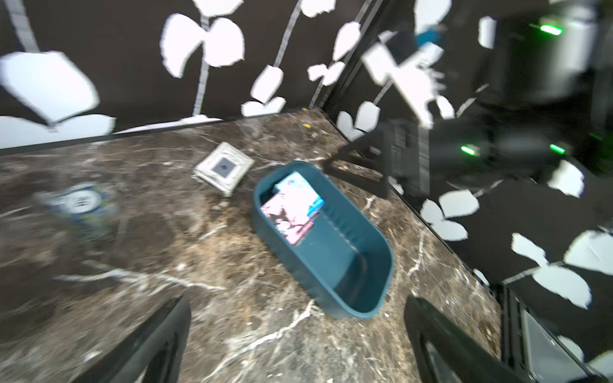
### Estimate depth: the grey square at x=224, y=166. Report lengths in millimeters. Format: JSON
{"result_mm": 379}

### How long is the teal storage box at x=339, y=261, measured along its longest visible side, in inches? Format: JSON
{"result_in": 9.8}

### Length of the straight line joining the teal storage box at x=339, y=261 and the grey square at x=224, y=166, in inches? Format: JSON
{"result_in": 10.3}

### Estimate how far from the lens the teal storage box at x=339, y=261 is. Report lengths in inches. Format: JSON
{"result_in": 15.6}

